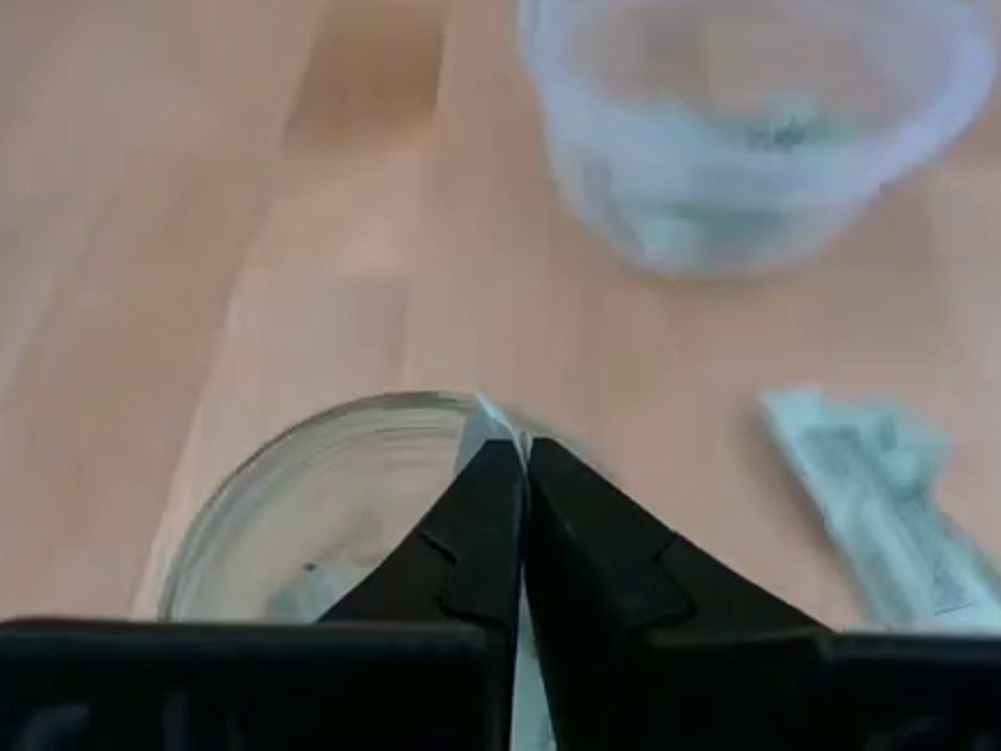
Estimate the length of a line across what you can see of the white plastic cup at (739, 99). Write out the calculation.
Real size ≈ 9.6 cm
Opposite edges: (540, 99), (983, 99)
Size in pixels = 983 - 540 = 443 px
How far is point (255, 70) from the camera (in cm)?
25.9
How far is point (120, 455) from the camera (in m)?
0.167
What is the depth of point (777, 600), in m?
0.062
